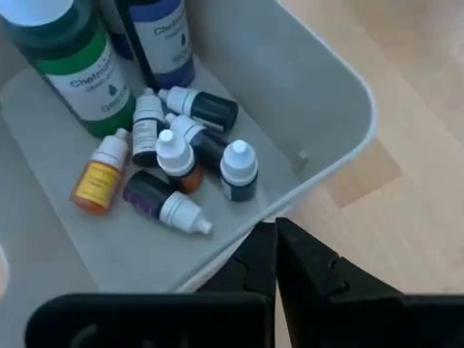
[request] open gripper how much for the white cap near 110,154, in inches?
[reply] The white cap near 110,154: about 0.5 inches.
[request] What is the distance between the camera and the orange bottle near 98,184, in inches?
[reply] It's about 6.6 inches away.
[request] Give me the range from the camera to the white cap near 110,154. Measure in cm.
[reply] Its depth is about 17.3 centimeters.
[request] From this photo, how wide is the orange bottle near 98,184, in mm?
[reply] About 18 millimeters, judging by the image.
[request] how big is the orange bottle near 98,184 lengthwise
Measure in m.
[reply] Looks like 0.051 meters.
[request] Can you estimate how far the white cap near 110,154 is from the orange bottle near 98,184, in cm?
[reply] That's roughly 1.8 centimeters.
